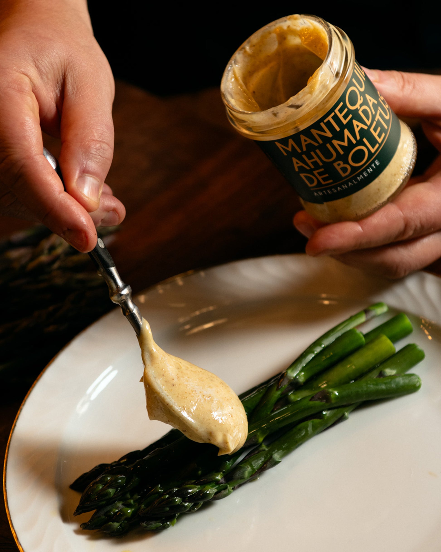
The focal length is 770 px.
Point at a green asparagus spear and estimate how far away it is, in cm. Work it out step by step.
Pixel: (332, 402)
Opposite edges: (249, 429), (416, 376)
Span in the image = √((416 - 249)² + (429 - 376)²) = 175 px
Real span ≈ 7.1 cm
Distance = focal length · real span / span in the image = 770 · 7.1 / 175 = 31.2 cm
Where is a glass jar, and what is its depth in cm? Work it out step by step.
Pixel: (318, 117)
Opposite edges: (254, 33), (383, 203)
Span in the image = √((383 - 254)² + (203 - 33)²) = 213 px
Real span ≈ 8.6 cm
Distance = focal length · real span / span in the image = 770 · 8.6 / 213 = 31.1 cm
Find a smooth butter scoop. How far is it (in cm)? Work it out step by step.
Pixel: (191, 398)
Opposite edges: (138, 338), (242, 445)
Span in the image = √((242 - 138)² + (445 - 338)²) = 149 px
Real span ≈ 5.8 cm
Distance = focal length · real span / span in the image = 770 · 5.8 / 149 = 30.0 cm
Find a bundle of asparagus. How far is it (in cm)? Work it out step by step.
Pixel: (269, 430)
Opposite edges: (82, 526), (410, 330)
Span in the image = √((410 - 82)² + (526 - 330)²) = 382 px
Real span ≈ 15.5 cm
Distance = focal length · real span / span in the image = 770 · 15.5 / 382 = 31.2 cm
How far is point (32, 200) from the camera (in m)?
0.28
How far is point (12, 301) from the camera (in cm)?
38.4
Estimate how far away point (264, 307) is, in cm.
37.7
